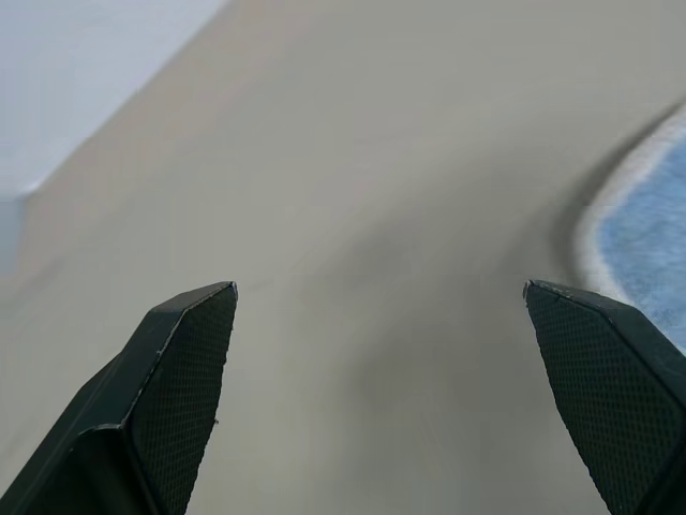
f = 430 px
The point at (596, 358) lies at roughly 3 in from the camera.
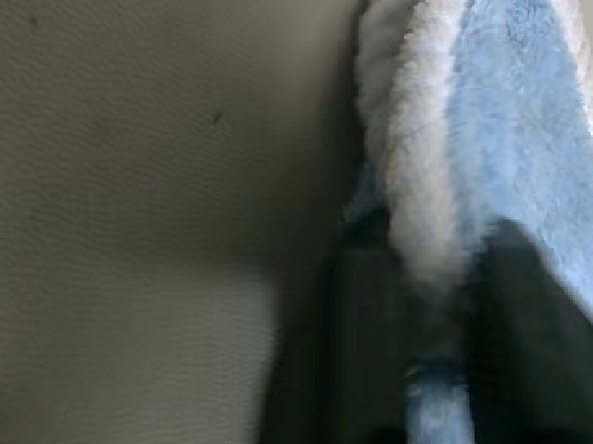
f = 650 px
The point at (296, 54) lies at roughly 4 in from the camera.
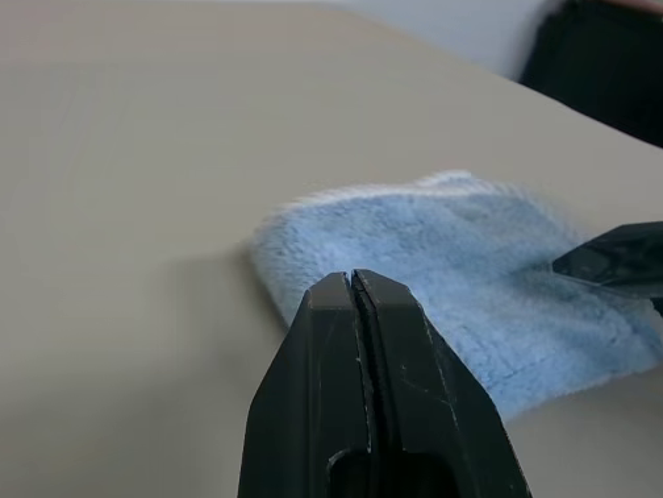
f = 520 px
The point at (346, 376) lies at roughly 3 in from the camera.
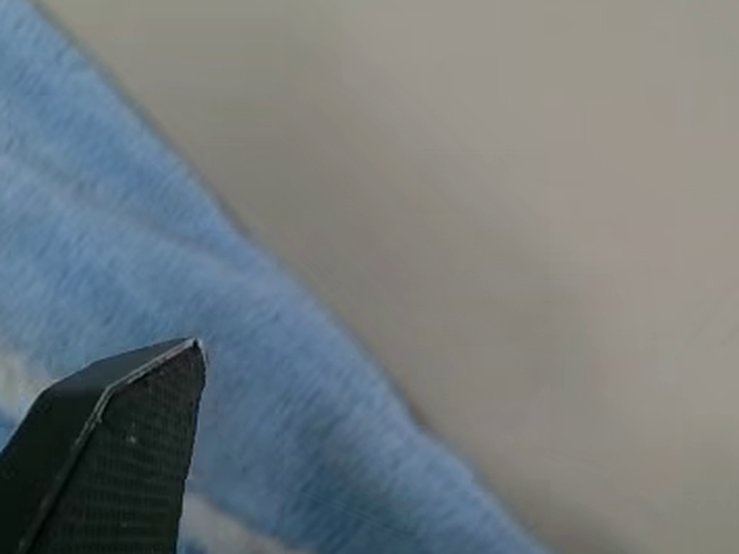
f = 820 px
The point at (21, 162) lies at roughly 6 in from the camera.
